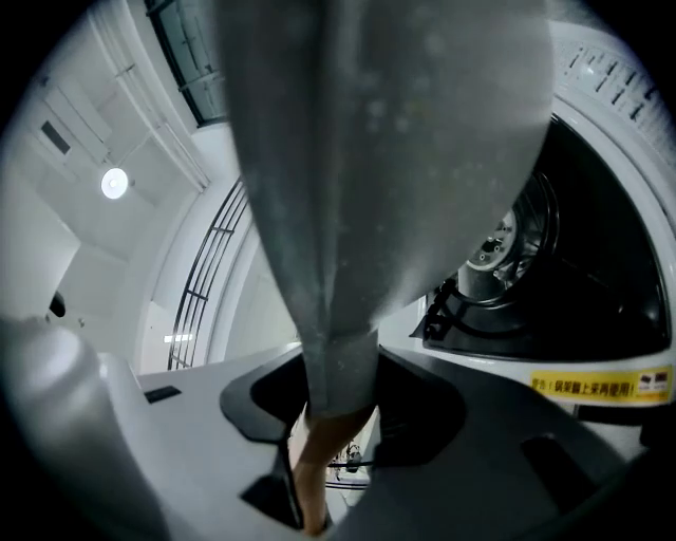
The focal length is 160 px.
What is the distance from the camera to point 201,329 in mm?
2473

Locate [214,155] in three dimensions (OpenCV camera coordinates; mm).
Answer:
(-3268, -2946, 2942)

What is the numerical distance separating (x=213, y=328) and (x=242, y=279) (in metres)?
1.134

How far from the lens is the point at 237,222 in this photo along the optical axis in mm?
3229

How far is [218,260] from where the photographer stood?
296.8 cm

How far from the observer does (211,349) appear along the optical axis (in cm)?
241.8

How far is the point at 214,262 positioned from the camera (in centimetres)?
295.2

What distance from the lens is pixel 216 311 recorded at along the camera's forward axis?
2.578 m

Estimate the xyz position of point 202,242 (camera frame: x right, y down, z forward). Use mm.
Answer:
(-3286, -654, 3036)

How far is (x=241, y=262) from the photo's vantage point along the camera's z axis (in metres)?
2.920

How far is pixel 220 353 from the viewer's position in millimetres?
2427

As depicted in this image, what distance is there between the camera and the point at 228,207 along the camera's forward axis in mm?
3370

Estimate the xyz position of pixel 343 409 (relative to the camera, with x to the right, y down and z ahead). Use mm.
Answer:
(1, 81, 76)
